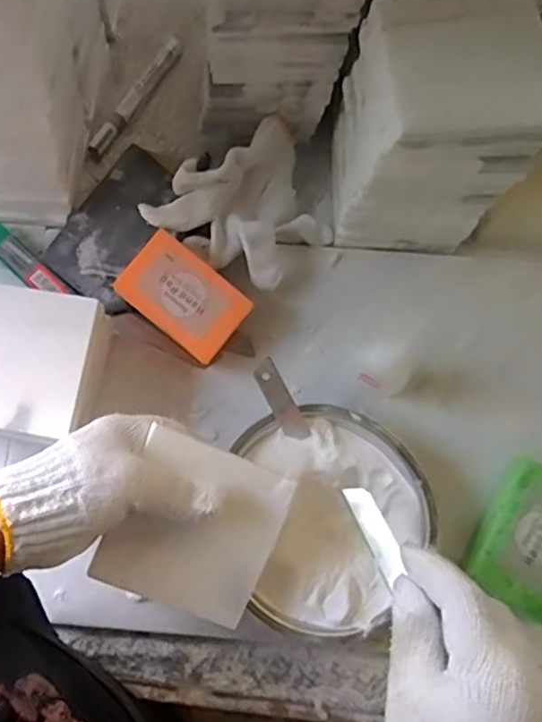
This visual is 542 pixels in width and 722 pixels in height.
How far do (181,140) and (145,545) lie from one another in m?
0.375

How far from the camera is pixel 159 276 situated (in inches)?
18.86

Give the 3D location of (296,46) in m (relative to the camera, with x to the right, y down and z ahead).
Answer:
(0.018, -0.235, 0.472)

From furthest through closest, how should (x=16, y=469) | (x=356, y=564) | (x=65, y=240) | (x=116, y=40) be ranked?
(x=116, y=40) → (x=65, y=240) → (x=356, y=564) → (x=16, y=469)

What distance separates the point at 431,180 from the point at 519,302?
156 millimetres

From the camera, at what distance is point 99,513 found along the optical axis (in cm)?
34.8

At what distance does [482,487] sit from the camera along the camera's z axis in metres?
0.509

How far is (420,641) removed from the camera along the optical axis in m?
0.348

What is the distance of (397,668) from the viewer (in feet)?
1.116

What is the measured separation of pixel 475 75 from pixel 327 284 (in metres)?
0.198

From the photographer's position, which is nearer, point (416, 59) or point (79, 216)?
point (416, 59)

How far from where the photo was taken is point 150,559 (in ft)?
1.294

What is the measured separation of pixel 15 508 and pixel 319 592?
0.700 feet

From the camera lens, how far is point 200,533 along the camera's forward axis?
0.399 m

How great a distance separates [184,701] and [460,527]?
23.1 centimetres

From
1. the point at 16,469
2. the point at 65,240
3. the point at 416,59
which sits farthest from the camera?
the point at 65,240

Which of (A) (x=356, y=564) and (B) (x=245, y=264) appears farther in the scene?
(B) (x=245, y=264)

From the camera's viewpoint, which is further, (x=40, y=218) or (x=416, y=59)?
(x=40, y=218)

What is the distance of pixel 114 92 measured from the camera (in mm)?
588

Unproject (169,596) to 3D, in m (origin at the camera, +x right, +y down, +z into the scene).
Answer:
(-0.064, 0.143, 0.400)

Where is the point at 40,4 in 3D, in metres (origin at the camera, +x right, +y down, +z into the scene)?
(-0.142, -0.221, 0.368)

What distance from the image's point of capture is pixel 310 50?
47.5cm

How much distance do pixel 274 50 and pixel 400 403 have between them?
0.290 meters
